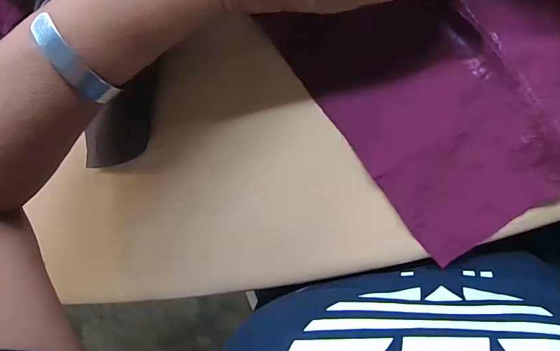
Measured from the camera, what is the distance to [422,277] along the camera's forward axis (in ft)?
0.77

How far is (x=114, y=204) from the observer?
261mm

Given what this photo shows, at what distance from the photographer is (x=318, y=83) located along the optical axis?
8.43 inches

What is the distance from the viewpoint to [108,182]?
0.837 feet

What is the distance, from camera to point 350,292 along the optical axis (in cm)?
23.2

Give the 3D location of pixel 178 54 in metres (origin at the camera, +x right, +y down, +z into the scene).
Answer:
(-0.058, -0.065, 0.215)

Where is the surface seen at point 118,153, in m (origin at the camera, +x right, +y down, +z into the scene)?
(-0.102, -0.012, 0.244)

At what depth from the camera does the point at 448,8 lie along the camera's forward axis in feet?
0.60

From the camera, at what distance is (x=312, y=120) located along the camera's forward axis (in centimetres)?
22.2

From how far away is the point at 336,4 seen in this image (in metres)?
0.16

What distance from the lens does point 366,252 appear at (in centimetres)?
24.5

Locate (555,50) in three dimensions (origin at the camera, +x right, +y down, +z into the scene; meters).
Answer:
(0.146, -0.065, 0.177)
